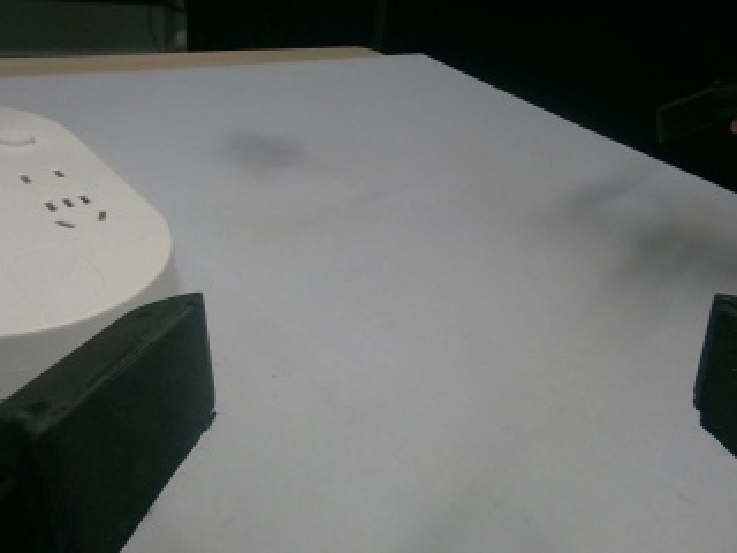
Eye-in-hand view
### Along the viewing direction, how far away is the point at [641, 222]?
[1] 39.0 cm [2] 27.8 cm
1

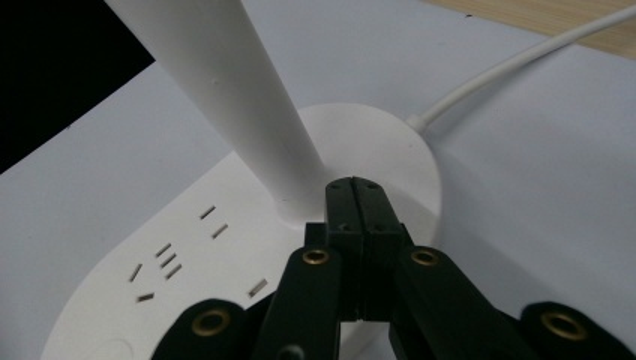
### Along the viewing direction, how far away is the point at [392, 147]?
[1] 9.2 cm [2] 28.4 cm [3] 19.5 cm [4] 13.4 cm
4

